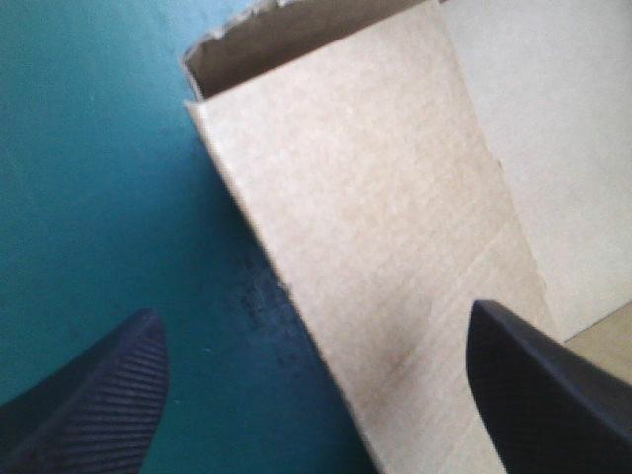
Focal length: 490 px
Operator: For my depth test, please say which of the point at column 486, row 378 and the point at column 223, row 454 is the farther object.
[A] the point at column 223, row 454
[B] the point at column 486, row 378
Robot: [A]
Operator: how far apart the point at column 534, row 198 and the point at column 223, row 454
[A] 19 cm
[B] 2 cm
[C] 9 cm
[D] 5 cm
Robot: [A]
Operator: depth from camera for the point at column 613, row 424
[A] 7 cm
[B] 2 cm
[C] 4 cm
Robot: [A]
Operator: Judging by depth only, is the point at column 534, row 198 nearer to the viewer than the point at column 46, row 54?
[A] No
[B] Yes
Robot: [A]
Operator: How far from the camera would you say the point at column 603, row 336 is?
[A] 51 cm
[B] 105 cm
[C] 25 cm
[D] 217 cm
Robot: [C]
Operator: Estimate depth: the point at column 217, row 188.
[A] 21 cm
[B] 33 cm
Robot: [A]
